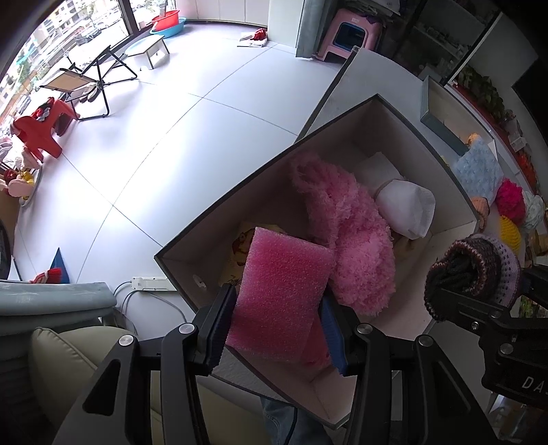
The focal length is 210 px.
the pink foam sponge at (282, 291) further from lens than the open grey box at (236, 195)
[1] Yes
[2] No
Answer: 2
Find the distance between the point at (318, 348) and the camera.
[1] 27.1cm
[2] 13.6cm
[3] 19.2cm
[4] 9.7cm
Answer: 3
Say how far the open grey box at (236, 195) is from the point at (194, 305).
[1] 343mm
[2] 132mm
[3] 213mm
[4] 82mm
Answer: 4
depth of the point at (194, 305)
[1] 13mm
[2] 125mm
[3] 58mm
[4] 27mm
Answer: 2
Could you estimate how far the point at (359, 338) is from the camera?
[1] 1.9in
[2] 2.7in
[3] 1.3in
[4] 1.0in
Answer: 2
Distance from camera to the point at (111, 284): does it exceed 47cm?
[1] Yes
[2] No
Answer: 1
